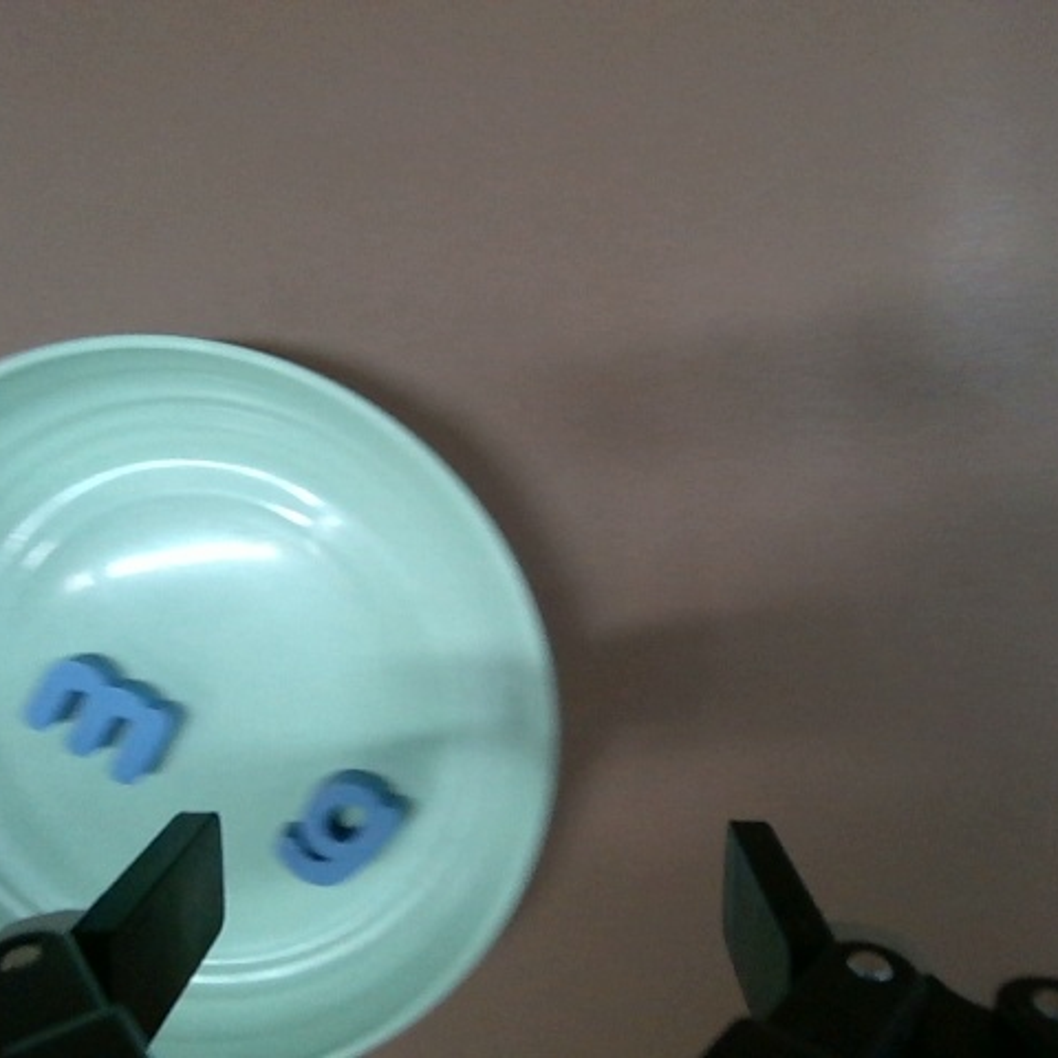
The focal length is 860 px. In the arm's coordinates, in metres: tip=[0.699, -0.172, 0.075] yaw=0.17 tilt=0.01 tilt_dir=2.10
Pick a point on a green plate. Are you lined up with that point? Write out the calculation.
Green plate: at (192, 512)
Where the gripper would land: (491, 753)
Error right in the picture ≈ -0.080 m
Error up in the picture ≈ 0.065 m
Picture right, in the arm's axes = (cos(yaw), sin(yaw)) = (cos(0.17), sin(0.17)) = (0.986, 0.169)
Picture up, in the arm's axes = (-sin(yaw), cos(yaw)) = (-0.169, 0.986)
Move = error right × picture right + error up × picture up = -0.080 × (0.986, 0.169) + 0.065 × (-0.169, 0.986) = (-0.090, 0.051) m
Goal = tip + move = (0.699, -0.172) + (-0.090, 0.051) = (0.609, -0.121) m
Distance to move = √((-0.090)² + 0.051²) = 0.103 m
Lined up (within 0.02 m)? 0.103 ≥ 0.02, so no
